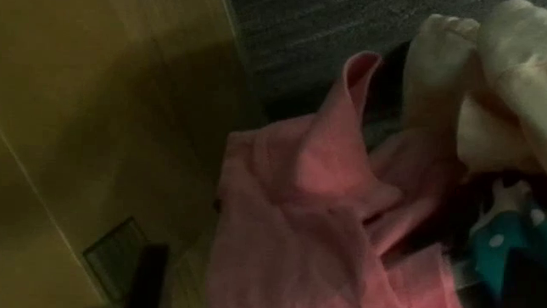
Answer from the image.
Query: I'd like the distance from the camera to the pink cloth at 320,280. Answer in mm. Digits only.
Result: 229
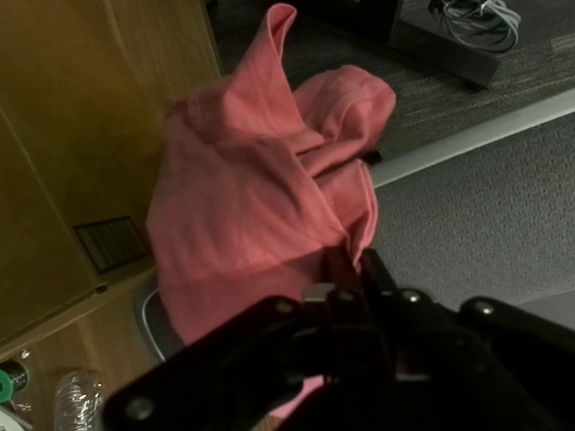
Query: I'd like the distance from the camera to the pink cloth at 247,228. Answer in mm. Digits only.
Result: 167
